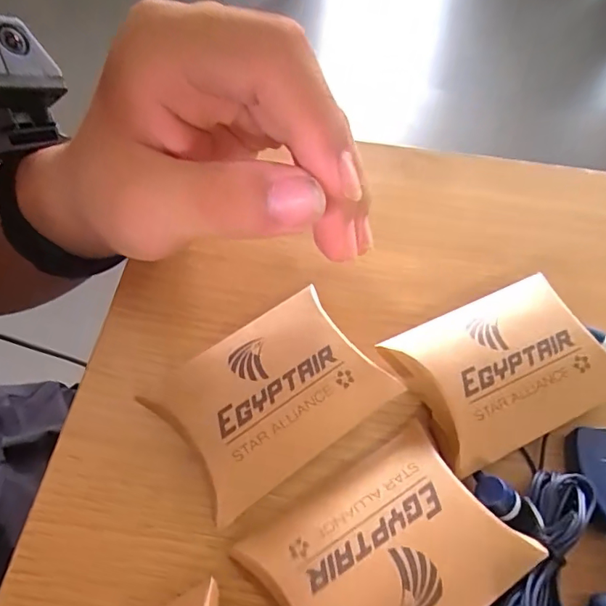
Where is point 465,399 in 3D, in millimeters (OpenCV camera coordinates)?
(56, 33, 168)

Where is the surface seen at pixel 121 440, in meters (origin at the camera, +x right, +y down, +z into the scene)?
(-0.066, 0.050, 0.174)

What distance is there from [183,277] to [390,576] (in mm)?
139

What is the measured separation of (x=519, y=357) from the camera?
6.95 inches

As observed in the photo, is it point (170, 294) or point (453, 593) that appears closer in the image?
point (453, 593)

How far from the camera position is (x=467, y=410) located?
6.58 inches

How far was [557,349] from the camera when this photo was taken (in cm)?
17.9

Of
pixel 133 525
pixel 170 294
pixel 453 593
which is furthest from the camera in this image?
pixel 170 294

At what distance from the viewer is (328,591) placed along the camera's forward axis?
13.5 centimetres

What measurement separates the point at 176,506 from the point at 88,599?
0.120ft

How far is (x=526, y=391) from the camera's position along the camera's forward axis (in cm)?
17.2

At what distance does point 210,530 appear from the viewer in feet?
0.522

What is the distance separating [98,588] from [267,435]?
0.071m

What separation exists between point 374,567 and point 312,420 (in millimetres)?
48

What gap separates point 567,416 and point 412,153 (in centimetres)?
14.2

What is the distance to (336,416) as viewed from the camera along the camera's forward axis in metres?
0.166

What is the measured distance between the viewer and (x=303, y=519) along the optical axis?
0.503 feet

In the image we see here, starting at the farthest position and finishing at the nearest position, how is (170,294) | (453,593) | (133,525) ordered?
(170,294), (133,525), (453,593)

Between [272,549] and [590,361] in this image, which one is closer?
[272,549]

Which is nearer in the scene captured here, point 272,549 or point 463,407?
point 272,549

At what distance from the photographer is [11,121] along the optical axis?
0.649 ft

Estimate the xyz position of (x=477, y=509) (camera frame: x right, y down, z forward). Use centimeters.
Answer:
(5.3, 6.3, 14.8)

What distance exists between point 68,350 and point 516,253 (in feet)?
1.282
